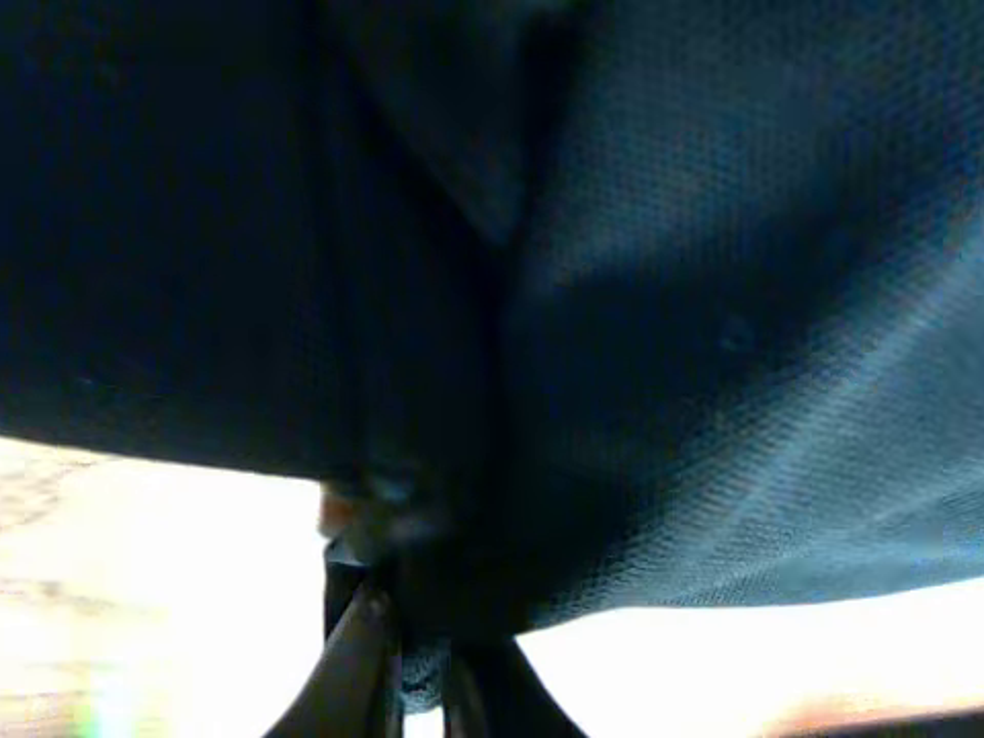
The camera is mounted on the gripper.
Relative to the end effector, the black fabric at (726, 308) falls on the right.
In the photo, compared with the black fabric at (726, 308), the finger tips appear lower.
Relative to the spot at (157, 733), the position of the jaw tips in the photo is higher.
